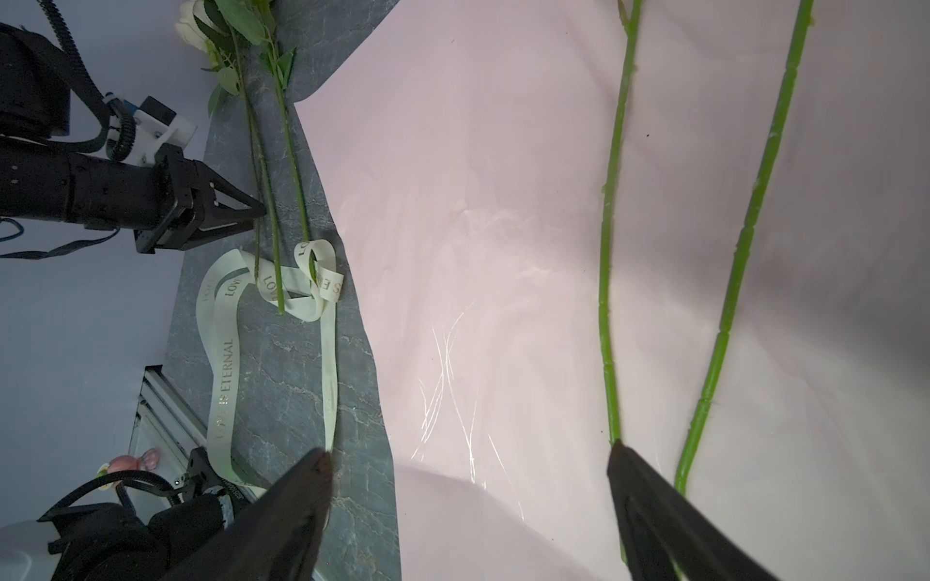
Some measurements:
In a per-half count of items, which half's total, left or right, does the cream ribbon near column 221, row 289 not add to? right
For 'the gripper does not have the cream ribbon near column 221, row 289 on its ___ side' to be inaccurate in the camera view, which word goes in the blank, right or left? left
